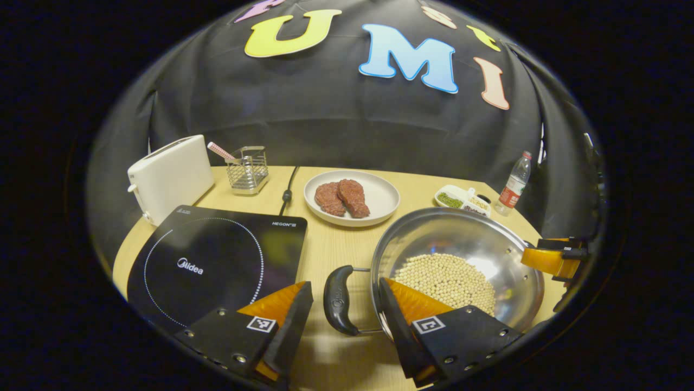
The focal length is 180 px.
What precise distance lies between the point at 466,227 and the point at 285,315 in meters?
0.29

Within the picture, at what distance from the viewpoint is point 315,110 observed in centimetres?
47.5

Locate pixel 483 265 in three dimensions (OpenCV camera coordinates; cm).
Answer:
(23.0, 12.6, 20.5)

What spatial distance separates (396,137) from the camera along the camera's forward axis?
547 millimetres

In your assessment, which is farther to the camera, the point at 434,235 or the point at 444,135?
the point at 444,135

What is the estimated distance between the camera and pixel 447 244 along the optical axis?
0.25m

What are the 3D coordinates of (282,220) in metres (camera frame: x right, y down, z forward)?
(-0.100, 0.036, 0.250)

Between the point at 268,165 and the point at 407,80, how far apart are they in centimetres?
59.8

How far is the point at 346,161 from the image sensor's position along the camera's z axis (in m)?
0.59

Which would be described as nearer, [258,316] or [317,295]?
[258,316]

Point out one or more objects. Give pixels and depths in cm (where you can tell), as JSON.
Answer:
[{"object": "plate", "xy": [379, 199], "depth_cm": 40.8}, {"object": "shiny steel pot", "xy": [460, 239], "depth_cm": 24.4}, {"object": "induction cooktop", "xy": [217, 260], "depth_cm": 16.0}, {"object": "black handle", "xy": [339, 298]}]

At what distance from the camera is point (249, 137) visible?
0.50m

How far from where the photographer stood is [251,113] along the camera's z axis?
45.0cm

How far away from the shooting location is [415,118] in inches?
19.78

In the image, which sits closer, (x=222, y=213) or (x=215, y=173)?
(x=222, y=213)

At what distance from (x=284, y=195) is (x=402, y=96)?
1.639 feet

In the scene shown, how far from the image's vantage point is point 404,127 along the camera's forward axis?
0.52 meters

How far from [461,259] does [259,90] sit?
724mm
